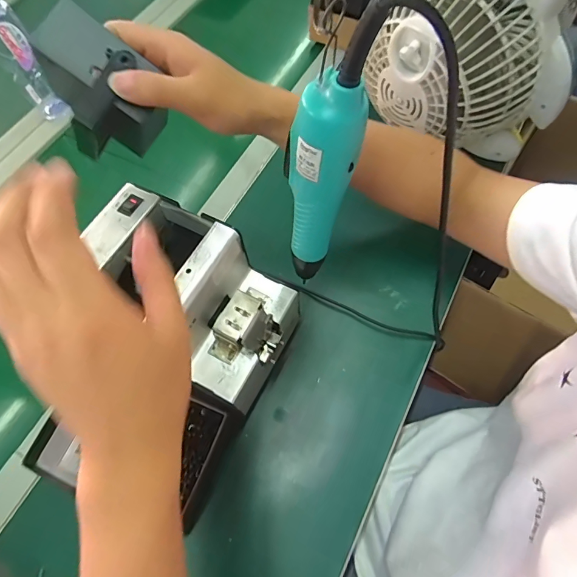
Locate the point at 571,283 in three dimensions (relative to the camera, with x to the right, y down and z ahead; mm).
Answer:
(219, -4, 301)

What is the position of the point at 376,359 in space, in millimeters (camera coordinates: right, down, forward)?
(97, 78, 426)

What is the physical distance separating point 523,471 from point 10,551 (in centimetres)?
48.4

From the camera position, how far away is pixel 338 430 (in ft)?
1.30

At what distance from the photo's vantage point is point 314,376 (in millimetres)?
418

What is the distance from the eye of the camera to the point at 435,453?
489 millimetres

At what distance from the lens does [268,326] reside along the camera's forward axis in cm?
35.9

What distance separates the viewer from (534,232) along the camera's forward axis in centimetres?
31.3

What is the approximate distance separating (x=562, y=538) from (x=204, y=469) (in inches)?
11.02

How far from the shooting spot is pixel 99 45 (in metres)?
0.26

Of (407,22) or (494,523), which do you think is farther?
(407,22)

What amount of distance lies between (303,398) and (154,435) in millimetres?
235

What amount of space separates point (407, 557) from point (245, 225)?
0.40 metres

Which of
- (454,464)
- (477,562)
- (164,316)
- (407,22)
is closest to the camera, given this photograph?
(164,316)

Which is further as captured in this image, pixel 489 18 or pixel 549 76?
pixel 549 76

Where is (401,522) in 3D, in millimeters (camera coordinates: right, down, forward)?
(126, 261, 435)

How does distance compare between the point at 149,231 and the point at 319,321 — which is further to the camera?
the point at 319,321

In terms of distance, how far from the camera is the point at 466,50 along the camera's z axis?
37.6 centimetres

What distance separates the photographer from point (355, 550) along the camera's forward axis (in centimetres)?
47.6

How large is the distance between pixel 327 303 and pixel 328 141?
0.26 m

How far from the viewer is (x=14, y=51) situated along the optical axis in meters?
0.54

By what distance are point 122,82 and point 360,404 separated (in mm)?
350

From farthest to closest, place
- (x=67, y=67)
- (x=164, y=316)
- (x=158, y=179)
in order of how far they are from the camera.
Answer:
(x=158, y=179), (x=67, y=67), (x=164, y=316)
